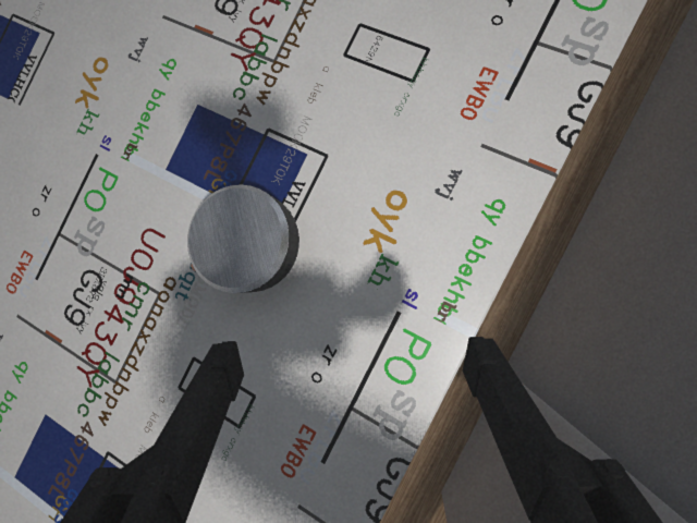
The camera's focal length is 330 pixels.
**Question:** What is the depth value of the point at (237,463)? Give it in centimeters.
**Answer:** about 27.6 centimetres

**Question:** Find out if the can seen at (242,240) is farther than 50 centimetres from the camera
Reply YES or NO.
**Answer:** NO

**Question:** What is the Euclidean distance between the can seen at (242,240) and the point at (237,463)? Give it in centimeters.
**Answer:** about 18.8 centimetres

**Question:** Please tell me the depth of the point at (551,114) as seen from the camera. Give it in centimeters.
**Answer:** about 25.3 centimetres

